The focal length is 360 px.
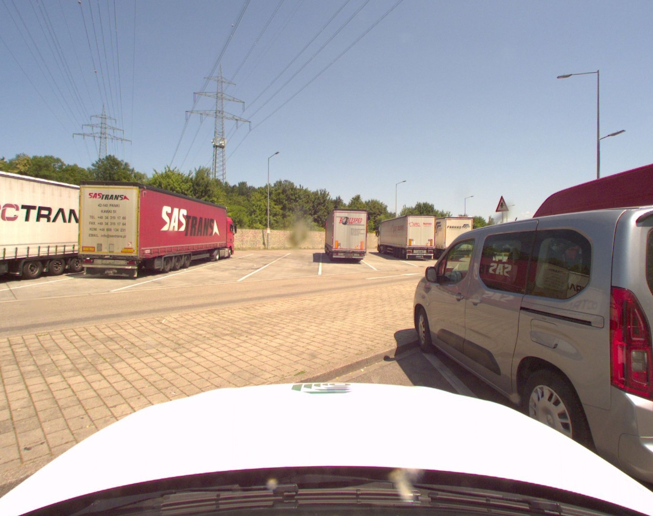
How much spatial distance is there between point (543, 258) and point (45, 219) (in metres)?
18.0

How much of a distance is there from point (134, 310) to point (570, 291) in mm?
8333

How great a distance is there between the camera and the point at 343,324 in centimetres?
652

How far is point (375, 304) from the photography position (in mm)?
8634

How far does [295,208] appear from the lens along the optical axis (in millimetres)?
56151

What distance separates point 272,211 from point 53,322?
153 ft

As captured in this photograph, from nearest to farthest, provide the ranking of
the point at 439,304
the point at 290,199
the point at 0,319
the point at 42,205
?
the point at 439,304 < the point at 0,319 < the point at 42,205 < the point at 290,199

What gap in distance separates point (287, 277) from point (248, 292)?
5.94 metres

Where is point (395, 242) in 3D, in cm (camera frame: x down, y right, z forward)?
(-155, 684, 3663)

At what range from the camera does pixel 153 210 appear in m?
16.0

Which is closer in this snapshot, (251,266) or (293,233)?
(251,266)

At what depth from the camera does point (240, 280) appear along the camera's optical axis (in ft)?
52.1

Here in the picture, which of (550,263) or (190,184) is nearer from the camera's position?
(550,263)

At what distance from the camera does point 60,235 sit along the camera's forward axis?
15.6 meters

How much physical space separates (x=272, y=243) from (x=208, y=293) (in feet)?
125

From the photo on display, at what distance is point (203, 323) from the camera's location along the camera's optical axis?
6473mm

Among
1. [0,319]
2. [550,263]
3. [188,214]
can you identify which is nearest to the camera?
[550,263]

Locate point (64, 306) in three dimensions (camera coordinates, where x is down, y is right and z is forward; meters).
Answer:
(1.21, -6.62, 8.99)

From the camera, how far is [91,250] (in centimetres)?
1485

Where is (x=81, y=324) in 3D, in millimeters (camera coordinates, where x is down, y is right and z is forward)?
(1228, -4639, 6756)

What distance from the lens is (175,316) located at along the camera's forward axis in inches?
269

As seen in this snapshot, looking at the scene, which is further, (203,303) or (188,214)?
(188,214)

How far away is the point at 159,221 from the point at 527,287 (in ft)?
55.0
